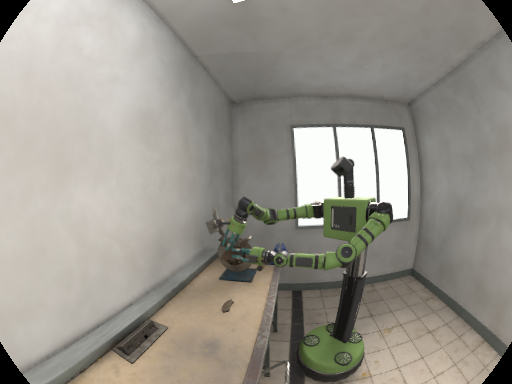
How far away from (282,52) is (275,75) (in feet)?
1.300

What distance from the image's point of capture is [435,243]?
1.429 metres

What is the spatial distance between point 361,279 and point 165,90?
1774 mm

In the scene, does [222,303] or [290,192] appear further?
[290,192]

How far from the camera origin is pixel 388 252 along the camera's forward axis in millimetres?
1972

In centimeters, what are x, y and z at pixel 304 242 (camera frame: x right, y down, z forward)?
(63.3, 65.9, 221.0)

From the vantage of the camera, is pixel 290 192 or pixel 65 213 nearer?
pixel 65 213

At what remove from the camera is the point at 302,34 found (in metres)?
1.005

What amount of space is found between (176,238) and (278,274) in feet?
2.359

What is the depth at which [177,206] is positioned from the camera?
1125 mm

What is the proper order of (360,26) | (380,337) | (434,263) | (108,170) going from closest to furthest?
(108,170) → (360,26) → (380,337) → (434,263)

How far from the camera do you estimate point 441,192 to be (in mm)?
1373

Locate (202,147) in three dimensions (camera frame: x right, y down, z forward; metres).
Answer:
(-0.475, -0.396, 1.507)

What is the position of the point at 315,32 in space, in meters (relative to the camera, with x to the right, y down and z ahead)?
(0.472, -1.266, 0.961)

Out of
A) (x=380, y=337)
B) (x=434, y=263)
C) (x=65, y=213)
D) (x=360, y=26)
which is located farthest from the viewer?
(x=434, y=263)

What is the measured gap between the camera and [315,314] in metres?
1.644

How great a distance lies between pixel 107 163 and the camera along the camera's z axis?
0.581m

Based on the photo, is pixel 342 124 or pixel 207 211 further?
pixel 342 124

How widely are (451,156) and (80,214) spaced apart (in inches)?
120.18

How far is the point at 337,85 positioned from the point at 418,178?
177.0 centimetres

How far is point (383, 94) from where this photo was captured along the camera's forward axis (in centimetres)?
176.2

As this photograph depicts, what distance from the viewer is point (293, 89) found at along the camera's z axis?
77.28 inches

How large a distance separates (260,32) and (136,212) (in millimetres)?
1514
